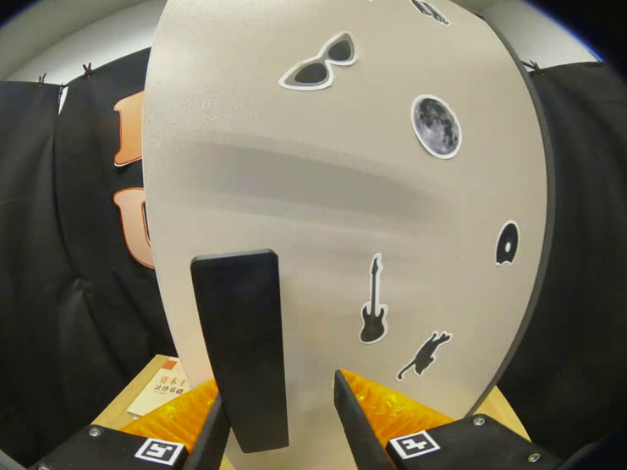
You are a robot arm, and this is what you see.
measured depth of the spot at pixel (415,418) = 82 mm
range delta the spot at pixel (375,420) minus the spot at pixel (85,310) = -617 mm
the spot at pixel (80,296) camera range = 699 mm
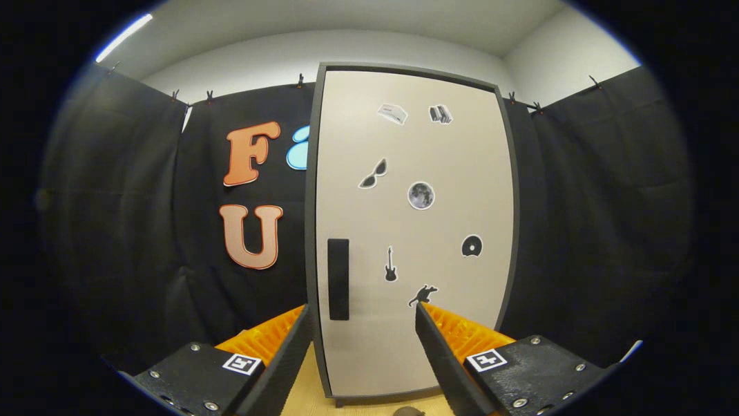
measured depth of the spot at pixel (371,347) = 317 mm
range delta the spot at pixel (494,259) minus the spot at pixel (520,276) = -523 mm
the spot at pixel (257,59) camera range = 985 mm
